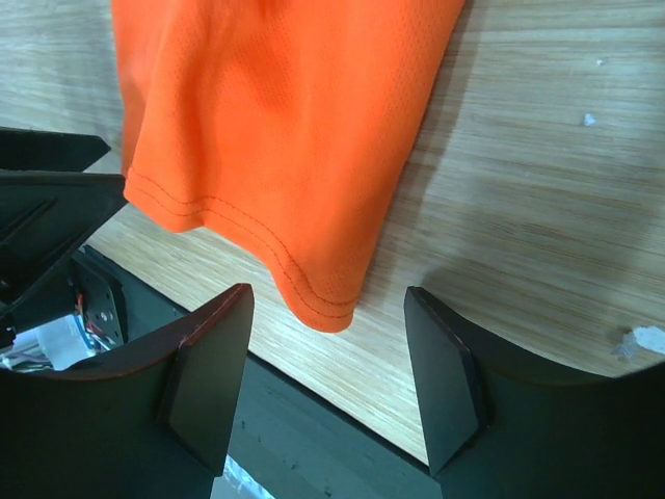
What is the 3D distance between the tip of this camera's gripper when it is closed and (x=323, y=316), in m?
0.013

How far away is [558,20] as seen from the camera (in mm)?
97

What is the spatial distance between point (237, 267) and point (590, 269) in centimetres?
16.8

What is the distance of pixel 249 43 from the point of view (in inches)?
5.60

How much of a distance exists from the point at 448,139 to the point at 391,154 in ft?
0.060

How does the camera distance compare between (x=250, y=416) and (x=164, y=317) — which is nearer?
(x=250, y=416)

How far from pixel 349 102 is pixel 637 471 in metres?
0.110

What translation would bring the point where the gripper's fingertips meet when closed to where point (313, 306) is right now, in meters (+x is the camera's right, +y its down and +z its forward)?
(-0.005, 0.004, 0.009)

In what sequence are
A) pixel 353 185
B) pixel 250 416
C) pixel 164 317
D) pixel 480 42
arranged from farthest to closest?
pixel 164 317 → pixel 250 416 → pixel 353 185 → pixel 480 42

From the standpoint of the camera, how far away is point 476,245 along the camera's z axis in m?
0.129

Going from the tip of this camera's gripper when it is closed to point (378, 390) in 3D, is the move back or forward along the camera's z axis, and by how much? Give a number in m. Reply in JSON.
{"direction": "forward", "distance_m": 0.030}

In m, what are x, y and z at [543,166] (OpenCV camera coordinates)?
(0.057, -0.022, 0.109)

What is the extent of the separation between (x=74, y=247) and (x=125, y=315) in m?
0.176

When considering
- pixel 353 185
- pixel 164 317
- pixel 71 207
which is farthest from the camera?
pixel 164 317

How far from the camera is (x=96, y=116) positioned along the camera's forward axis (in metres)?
0.282

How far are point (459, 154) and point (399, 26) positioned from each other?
40mm

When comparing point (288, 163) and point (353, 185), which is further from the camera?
point (288, 163)

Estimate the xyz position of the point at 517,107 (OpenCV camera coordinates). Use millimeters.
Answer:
(50, -38, 109)

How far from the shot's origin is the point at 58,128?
0.335 metres

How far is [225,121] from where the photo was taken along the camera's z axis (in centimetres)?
15.6

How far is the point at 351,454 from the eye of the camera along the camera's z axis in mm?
204

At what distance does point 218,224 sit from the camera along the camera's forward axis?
7.16 inches

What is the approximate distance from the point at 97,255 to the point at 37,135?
0.135m

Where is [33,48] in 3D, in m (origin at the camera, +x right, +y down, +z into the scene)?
(-0.235, -0.157, 0.315)

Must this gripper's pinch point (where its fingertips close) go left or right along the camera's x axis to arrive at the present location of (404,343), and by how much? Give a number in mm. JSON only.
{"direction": "right", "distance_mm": 31}

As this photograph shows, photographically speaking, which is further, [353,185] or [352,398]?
[352,398]

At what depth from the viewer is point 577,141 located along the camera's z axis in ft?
0.337
